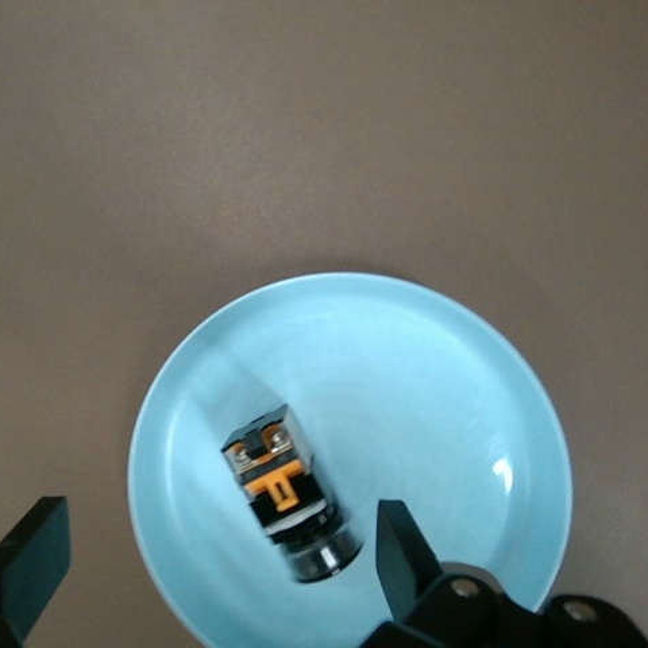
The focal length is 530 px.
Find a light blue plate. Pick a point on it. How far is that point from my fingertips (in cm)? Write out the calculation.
Where the fingertips would meet: pixel (222, 527), depth ≈ 16.4 cm
Light blue plate: pixel (420, 408), depth ≈ 23.0 cm
Ahead = object depth - fingertip depth = 23.0 - 16.4 = 6.6 cm
Right of the fingertips ≈ 8.3 cm
Down from the fingertips ≈ -2.8 cm
Straight-line distance = sqrt(ahead^2 + right^2 + down^2) = sqrt(6.6^2 + 8.3^2 + (-2.8)^2) = 11.0 cm
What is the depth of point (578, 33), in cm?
21.9
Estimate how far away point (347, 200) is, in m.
0.234
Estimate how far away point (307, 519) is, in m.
0.207
